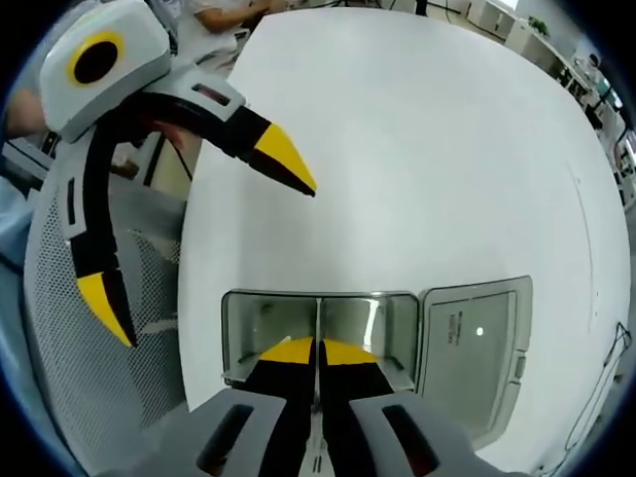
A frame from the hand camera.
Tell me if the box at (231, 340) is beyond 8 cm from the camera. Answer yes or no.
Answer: Yes
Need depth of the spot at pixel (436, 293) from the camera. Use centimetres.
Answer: It's 11.6 cm away.
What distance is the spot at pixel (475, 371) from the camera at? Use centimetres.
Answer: 10.7 cm or so.
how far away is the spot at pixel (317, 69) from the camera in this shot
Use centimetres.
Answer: The depth is 22.2 cm.
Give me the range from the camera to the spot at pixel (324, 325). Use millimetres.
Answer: Estimated at 152 mm.
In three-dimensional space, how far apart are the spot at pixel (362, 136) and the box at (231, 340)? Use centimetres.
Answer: Approximately 20.1 cm.
